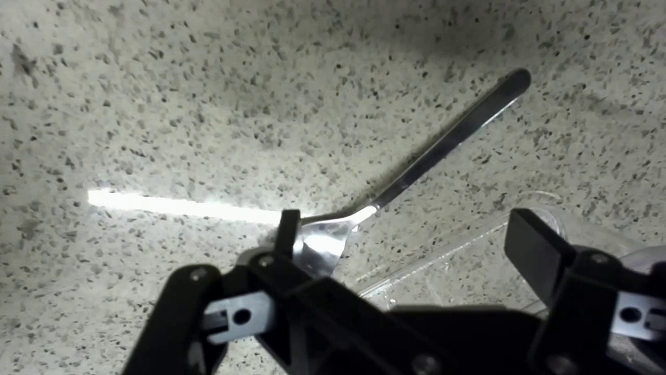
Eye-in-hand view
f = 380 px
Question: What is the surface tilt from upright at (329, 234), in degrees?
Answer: 87

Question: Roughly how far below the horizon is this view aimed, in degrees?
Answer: 66

